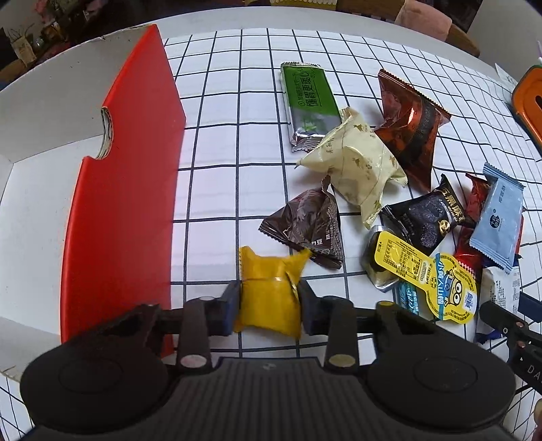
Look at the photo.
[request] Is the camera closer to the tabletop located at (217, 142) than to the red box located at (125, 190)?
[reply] no
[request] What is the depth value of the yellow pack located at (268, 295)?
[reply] about 0.133 m
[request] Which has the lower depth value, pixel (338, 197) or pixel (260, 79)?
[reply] pixel (338, 197)
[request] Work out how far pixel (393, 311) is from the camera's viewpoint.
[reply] about 0.086 m
